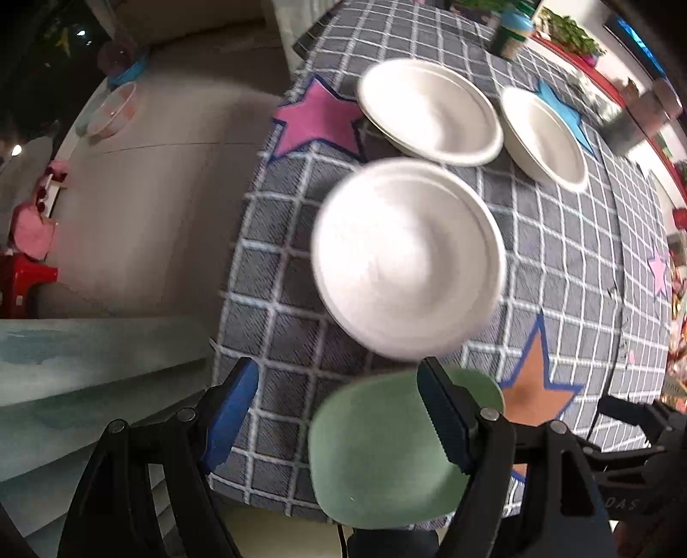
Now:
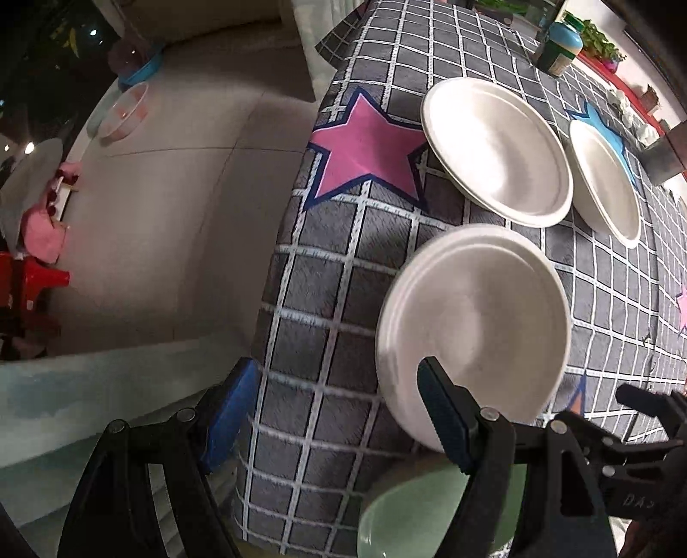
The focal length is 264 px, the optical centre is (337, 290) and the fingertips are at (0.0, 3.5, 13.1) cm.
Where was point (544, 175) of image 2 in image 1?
[475, 130]
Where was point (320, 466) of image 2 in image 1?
[275, 389]
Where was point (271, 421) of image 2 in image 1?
[231, 343]
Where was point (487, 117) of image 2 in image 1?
[424, 90]
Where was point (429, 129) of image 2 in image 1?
[362, 98]
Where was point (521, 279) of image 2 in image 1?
[452, 210]
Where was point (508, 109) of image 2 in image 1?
[442, 82]
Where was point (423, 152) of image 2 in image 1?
[365, 120]
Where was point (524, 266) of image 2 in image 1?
[452, 197]
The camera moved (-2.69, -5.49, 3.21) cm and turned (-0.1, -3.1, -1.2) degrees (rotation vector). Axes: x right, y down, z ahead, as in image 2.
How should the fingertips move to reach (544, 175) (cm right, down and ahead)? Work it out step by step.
Match in image 1: (475, 130)
Lens distortion: too large to triangulate
Depth ~ 15.4 cm
Right of the camera ~ 17.4 cm
Down from the camera ~ -9.7 cm
From the fingertips = (right, down, depth) - fingertips = (17.4, -9.7, 15.4) - (0.0, 3.5, 13.1) = (17.4, -13.2, 2.3) cm
Is that point where the fingertips would close? no
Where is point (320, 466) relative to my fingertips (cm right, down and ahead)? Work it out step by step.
Match in image 1: (275, 389)
Lens distortion: too large to triangulate
Depth ~ 16.7 cm
Right of the camera ~ -1.3 cm
Down from the camera ~ 13.4 cm
From the fingertips = (right, down, depth) - fingertips = (-1.3, 13.4, 16.7) - (0.0, 3.5, 13.1) = (-1.3, 9.9, 3.6) cm
Is that point where the fingertips would close? no
